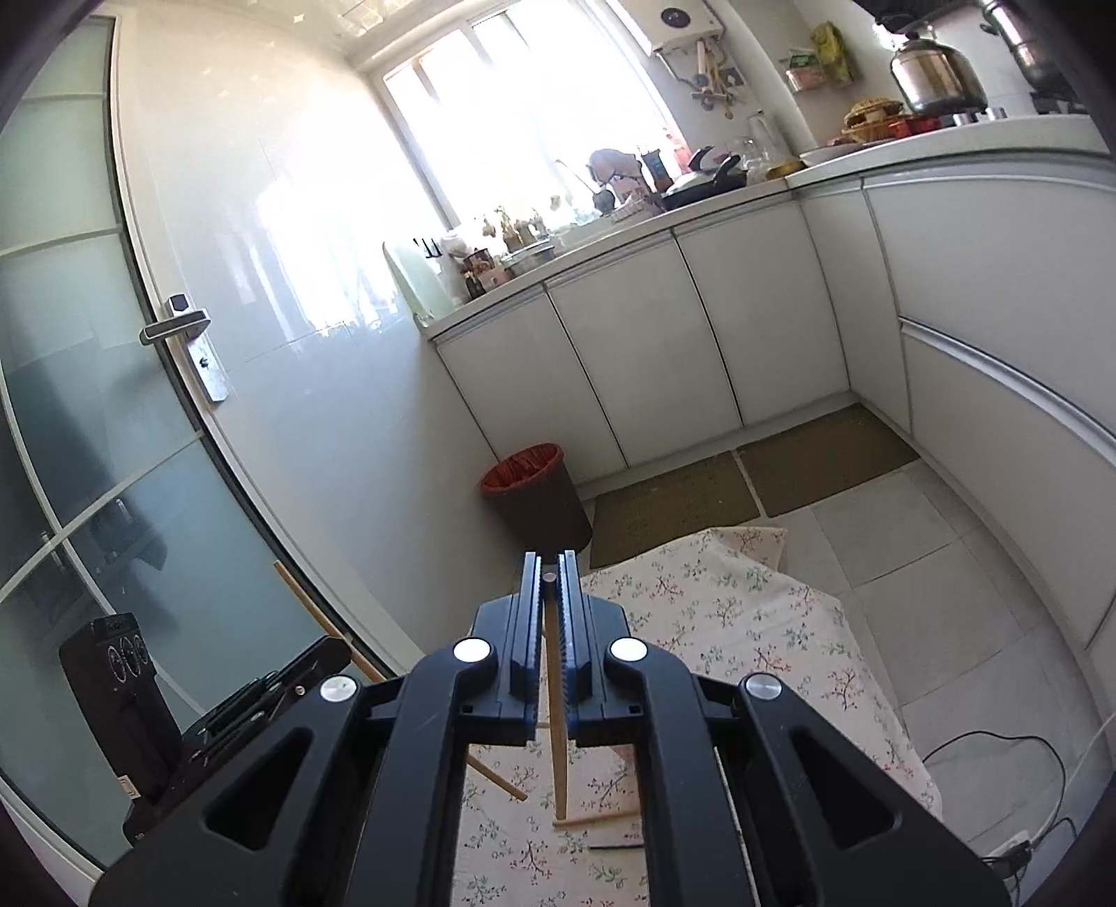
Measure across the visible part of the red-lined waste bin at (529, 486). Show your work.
Actual size: about 22.3 cm
Edge pixels: (505, 521), (574, 489)
Apparent size = sqrt((574 - 505)^2 + (521 - 489)^2) = 76 px
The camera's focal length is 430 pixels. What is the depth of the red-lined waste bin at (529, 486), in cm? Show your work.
Distance = focal length * actual size / apparent size = 430 * 22.3 / 76 = 126.2 cm
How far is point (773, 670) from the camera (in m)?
0.42
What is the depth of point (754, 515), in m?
1.05
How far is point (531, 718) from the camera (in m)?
0.07
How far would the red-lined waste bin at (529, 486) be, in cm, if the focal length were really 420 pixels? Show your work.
Distance = focal length * actual size / apparent size = 420 * 22.3 / 76 = 123.2 cm
